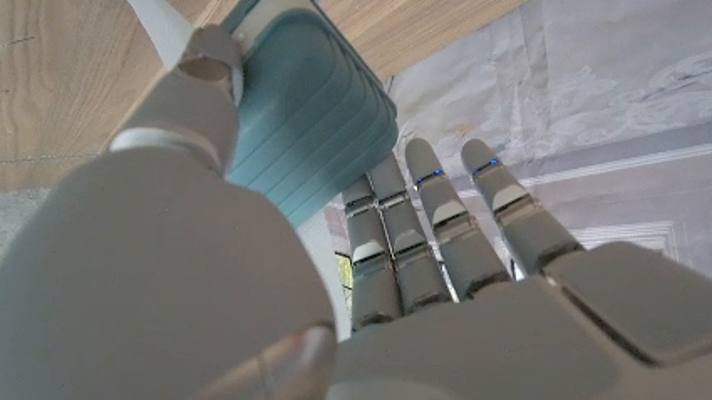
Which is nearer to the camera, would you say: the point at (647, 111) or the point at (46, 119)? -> Should be the point at (647, 111).
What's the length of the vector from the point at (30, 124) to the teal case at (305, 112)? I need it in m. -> Looks like 0.516 meters.
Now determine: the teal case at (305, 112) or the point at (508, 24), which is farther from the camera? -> The point at (508, 24) is more distant.
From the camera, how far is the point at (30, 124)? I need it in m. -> 0.476 meters or so.
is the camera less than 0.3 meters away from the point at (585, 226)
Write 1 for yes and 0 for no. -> 0
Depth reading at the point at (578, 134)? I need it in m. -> It's 0.425 meters away.
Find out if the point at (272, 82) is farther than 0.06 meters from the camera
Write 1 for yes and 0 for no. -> 1
